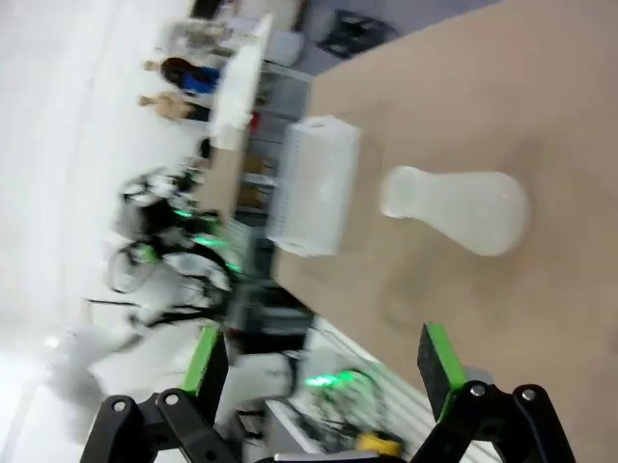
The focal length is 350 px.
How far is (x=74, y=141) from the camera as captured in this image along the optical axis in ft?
11.42

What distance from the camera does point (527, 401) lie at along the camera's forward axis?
0.08m

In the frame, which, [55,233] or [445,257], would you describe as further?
[55,233]

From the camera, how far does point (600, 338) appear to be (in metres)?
0.25

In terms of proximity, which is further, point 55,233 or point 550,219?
point 55,233

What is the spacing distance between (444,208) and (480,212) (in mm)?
46

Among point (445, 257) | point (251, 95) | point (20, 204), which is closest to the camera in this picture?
point (445, 257)

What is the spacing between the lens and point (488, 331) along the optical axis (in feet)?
1.25

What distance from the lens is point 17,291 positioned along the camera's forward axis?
329.2cm

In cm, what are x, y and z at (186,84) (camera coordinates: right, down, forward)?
(-143.7, -176.7, 361.6)

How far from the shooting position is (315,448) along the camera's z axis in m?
0.82

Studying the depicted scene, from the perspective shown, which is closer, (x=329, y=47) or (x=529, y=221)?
(x=529, y=221)

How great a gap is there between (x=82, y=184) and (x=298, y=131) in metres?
3.97

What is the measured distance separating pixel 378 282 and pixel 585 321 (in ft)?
1.17

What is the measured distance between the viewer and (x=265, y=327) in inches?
82.03

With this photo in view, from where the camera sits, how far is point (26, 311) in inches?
133.12

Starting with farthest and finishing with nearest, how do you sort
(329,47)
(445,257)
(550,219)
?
(329,47) > (445,257) > (550,219)

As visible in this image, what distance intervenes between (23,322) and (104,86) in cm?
323.9

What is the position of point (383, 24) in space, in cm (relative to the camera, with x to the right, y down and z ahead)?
(51.4, -149.4, 211.1)

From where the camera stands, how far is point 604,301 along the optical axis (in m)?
0.25

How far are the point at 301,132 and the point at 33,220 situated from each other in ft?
13.85

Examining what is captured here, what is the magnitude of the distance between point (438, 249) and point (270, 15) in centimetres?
162.7

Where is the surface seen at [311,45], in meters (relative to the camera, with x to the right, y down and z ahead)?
(0.006, -1.914, 3.148)
